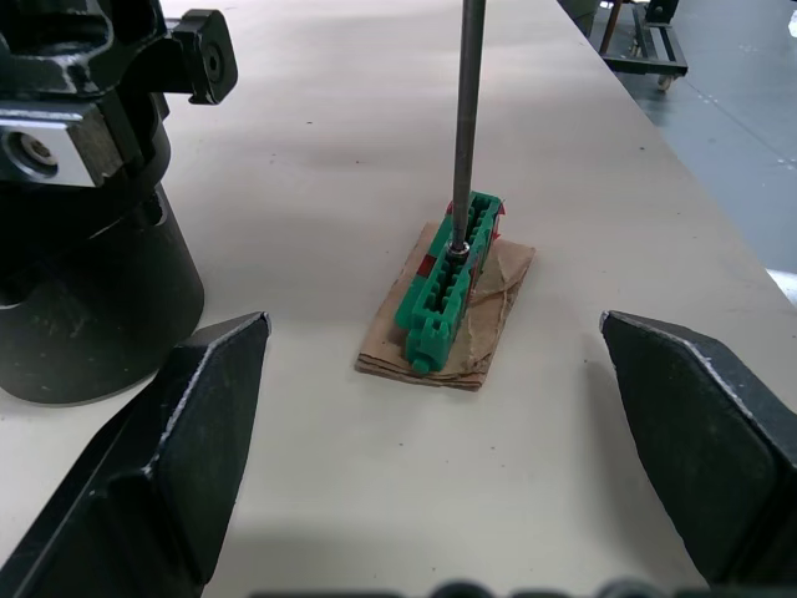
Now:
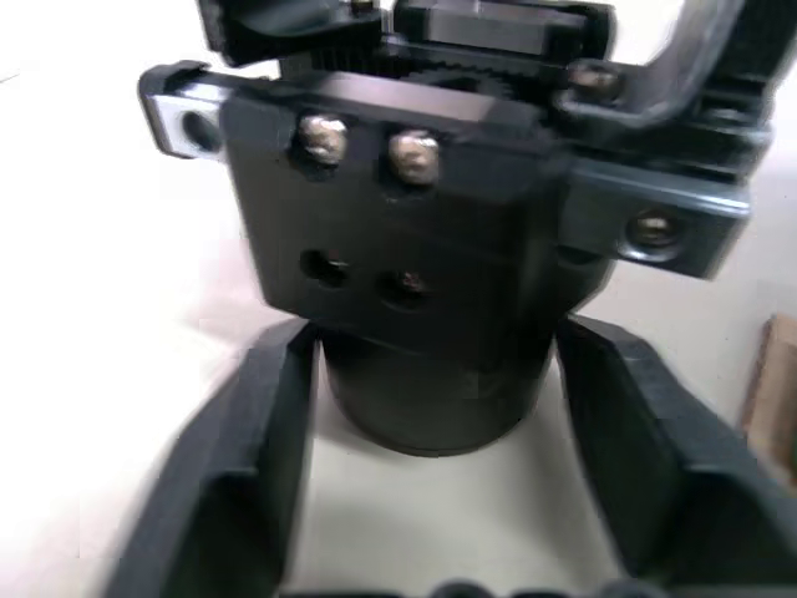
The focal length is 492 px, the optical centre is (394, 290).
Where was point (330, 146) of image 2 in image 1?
out of view
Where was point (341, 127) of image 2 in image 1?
out of view
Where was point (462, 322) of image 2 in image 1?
out of view
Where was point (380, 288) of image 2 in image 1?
out of view
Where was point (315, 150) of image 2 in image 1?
out of view
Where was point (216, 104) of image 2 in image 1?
out of view
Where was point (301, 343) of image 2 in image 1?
on the gripper
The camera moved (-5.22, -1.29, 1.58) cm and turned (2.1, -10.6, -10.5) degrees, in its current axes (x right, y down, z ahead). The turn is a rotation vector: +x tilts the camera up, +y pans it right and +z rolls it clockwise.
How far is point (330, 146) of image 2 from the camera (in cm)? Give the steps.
In image 1: out of view, so can't triangulate
Estimated depth ≈ 5.6 cm
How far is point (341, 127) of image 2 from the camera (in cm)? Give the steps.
In image 1: out of view, so can't triangulate
Estimated depth ≈ 5.4 cm
